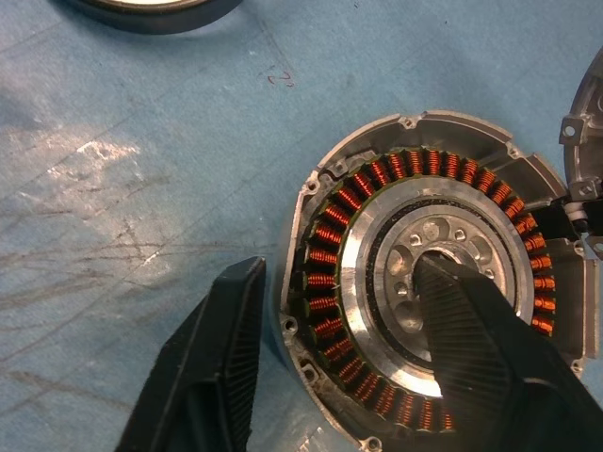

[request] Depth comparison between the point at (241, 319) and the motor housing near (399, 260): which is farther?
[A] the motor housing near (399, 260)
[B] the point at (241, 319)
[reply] A
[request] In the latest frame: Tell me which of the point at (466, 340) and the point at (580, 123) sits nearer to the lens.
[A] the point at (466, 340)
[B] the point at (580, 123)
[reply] A
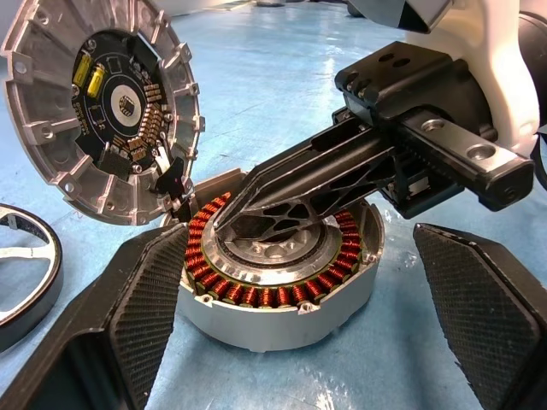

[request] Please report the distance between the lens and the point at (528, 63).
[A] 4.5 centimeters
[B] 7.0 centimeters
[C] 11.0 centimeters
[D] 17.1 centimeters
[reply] C
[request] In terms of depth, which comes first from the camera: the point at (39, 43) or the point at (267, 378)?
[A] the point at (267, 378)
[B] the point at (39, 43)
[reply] B
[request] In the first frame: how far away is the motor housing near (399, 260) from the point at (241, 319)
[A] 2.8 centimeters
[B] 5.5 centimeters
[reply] B
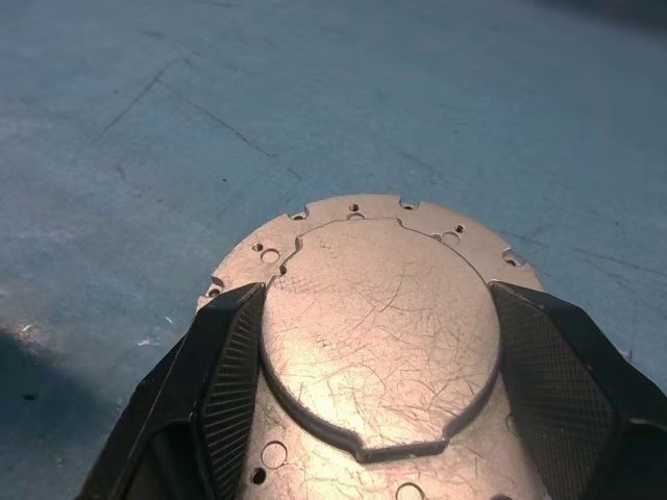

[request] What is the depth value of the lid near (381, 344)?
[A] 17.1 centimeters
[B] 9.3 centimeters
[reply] B
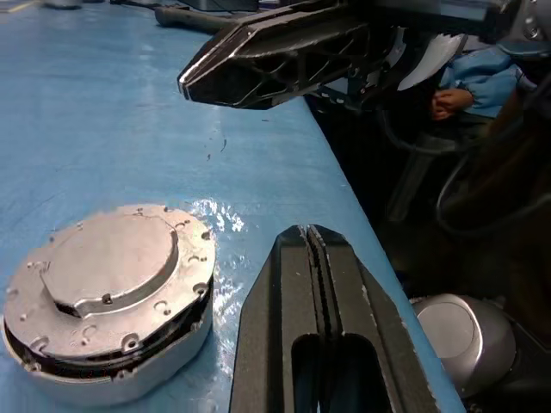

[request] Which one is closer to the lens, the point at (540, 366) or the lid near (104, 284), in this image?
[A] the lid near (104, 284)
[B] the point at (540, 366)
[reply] A
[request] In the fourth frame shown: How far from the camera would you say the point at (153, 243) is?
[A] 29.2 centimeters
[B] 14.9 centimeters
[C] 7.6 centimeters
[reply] B
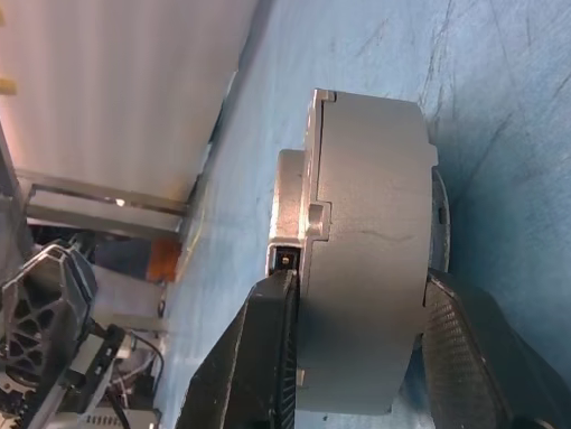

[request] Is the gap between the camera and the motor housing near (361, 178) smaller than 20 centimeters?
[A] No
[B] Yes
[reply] B
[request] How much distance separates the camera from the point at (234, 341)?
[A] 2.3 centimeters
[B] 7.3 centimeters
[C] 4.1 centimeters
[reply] B
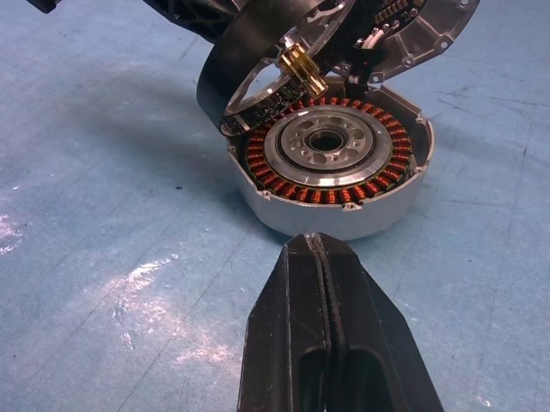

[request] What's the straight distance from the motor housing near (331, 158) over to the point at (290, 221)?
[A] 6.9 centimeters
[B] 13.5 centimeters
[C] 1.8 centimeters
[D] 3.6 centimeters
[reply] D
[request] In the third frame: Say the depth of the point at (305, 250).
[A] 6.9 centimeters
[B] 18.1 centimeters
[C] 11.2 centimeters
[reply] C
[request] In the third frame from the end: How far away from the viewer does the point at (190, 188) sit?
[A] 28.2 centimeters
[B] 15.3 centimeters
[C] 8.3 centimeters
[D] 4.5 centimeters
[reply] A
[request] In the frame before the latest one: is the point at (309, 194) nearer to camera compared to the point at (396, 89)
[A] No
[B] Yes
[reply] B
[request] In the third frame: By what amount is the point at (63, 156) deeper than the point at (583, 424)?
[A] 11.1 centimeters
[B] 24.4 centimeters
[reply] A
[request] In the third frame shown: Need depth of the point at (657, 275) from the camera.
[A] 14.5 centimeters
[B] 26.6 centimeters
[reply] A
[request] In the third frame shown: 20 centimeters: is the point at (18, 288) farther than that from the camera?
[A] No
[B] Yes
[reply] A
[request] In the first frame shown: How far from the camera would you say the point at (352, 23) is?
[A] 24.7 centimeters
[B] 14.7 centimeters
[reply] B
